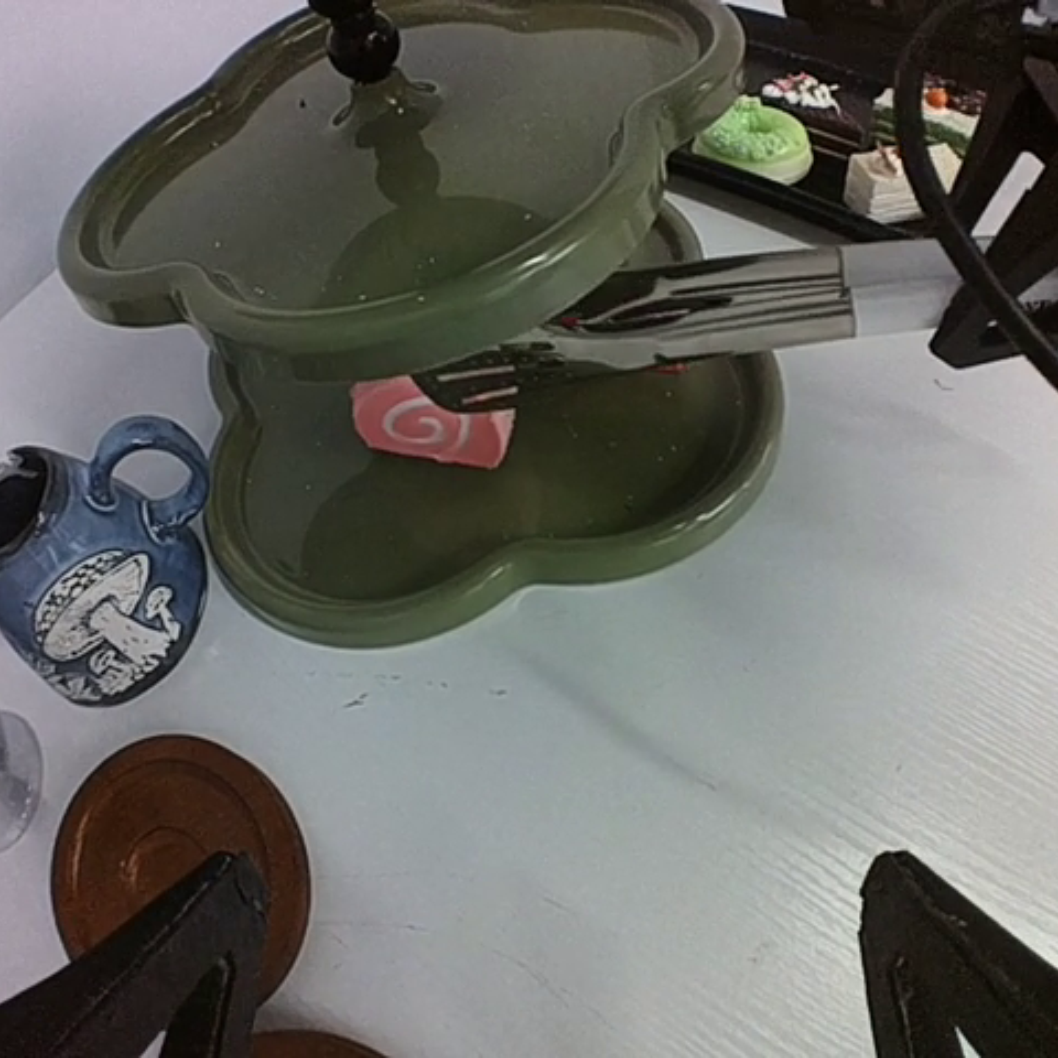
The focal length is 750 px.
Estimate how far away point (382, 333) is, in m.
0.15
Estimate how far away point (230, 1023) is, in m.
0.08
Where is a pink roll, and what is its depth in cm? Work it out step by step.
Pixel: (400, 419)
Opposite edges: (353, 406), (510, 437)
Span in pixels = √((510 − 353)² + (437 − 406)²) = 160 px
Actual span ≈ 6.0 cm
Distance from the camera = focal length × actual span / span in pixels = 750 × 6.0 / 160 = 28.1 cm
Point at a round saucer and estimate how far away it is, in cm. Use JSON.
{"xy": [175, 799], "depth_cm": 23.5}
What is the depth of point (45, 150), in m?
0.41
